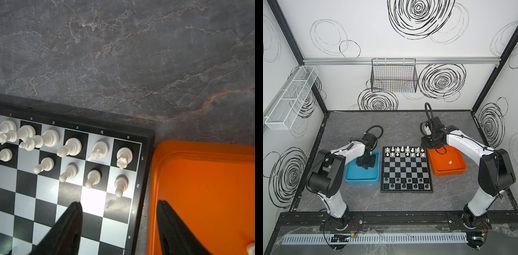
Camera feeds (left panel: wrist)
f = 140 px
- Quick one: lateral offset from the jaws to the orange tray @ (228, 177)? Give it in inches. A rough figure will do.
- Right 5 in.
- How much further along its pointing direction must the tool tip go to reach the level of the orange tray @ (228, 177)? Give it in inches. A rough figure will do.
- 2 in.
